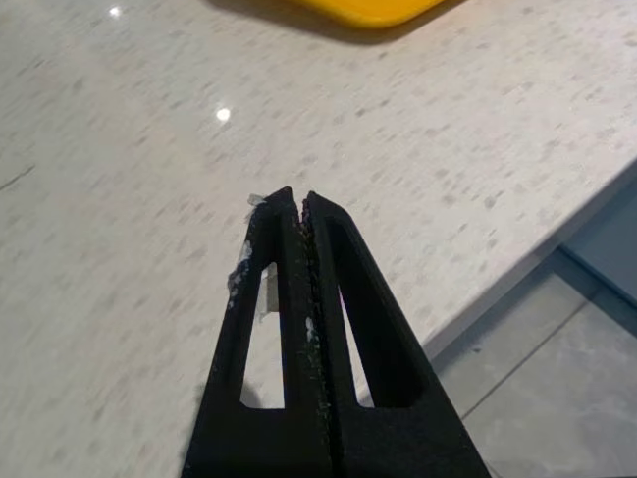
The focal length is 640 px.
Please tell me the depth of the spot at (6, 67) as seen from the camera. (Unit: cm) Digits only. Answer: 27.5
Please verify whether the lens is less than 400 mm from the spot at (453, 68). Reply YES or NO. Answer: YES
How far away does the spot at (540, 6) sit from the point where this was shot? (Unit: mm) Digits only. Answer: 313
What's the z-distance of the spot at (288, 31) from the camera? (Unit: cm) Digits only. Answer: 29.6
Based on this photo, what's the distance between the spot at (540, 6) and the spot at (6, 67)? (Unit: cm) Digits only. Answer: 24.9
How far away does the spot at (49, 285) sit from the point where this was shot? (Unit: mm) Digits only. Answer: 219
